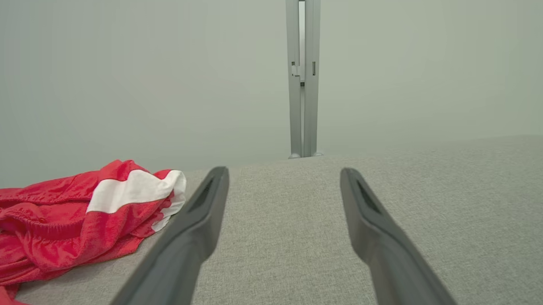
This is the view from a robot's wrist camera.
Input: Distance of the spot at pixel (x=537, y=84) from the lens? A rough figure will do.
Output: approximately 85 centimeters
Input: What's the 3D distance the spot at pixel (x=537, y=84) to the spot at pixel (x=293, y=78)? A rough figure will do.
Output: approximately 79 centimeters
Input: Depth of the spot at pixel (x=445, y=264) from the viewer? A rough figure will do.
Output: approximately 26 centimeters
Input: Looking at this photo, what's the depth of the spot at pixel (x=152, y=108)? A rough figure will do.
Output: approximately 74 centimeters
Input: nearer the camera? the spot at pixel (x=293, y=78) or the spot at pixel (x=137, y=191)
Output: the spot at pixel (x=137, y=191)
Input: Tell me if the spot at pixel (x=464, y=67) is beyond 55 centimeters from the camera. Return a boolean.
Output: true
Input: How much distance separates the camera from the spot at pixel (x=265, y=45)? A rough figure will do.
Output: approximately 71 centimeters
